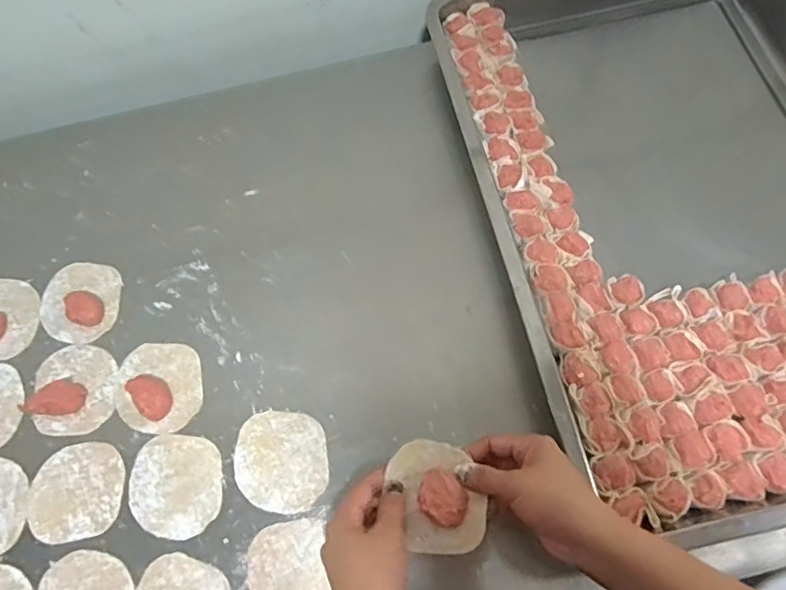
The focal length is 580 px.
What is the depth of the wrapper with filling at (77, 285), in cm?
57.4
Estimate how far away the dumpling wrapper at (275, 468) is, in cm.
50.6
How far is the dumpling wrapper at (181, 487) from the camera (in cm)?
50.4
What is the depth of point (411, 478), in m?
0.431
